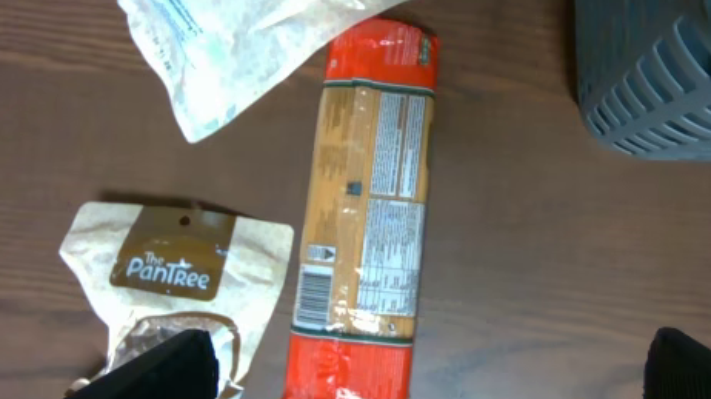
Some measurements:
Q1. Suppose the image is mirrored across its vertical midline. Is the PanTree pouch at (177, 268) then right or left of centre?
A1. right

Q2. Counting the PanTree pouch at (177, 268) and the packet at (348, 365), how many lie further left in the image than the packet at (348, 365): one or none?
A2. one

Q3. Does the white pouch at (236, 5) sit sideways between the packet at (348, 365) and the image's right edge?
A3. no

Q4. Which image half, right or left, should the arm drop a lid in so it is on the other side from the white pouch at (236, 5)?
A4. right

